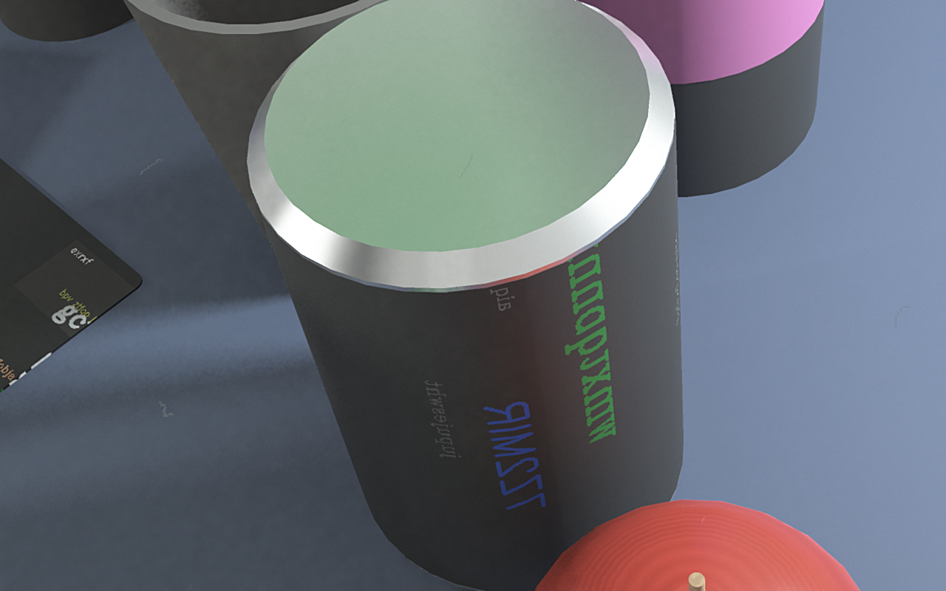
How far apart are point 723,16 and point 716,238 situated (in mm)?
61

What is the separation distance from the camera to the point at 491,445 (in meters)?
0.24

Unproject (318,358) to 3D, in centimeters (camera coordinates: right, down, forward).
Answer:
(-2.9, 1.2, 25.4)

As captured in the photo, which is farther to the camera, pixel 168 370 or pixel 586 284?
pixel 168 370

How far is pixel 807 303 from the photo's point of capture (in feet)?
1.09

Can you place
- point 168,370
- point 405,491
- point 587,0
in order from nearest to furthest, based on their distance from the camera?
point 405,491, point 587,0, point 168,370

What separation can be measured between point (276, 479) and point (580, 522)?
8.4cm

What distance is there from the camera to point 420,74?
238mm

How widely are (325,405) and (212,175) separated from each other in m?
0.09

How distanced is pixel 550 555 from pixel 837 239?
122mm

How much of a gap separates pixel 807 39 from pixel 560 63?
12.7cm

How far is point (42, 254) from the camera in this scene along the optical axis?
378mm

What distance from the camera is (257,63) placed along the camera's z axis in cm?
28.3

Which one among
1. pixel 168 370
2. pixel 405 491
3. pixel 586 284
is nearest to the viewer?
pixel 586 284

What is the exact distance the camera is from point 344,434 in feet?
0.91

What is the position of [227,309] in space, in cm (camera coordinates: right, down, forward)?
(-6.4, 0.4, 35.7)

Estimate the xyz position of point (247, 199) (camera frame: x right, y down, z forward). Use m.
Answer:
(-0.056, -0.024, 0.341)

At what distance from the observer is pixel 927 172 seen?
355mm

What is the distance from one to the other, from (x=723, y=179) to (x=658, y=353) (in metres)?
0.12

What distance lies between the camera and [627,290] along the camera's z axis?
0.23 metres

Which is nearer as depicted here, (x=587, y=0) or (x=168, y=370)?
(x=587, y=0)

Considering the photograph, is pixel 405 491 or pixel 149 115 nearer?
pixel 405 491

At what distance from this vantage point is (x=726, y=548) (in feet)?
0.75
